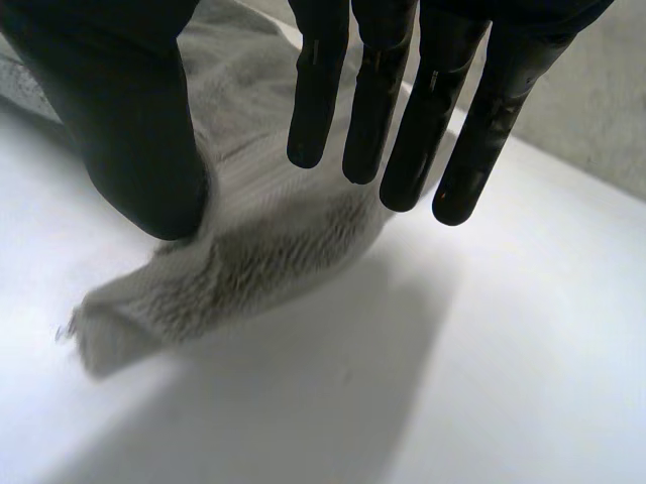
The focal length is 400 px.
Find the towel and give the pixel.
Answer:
(261, 252)

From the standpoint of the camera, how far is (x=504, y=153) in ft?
1.725
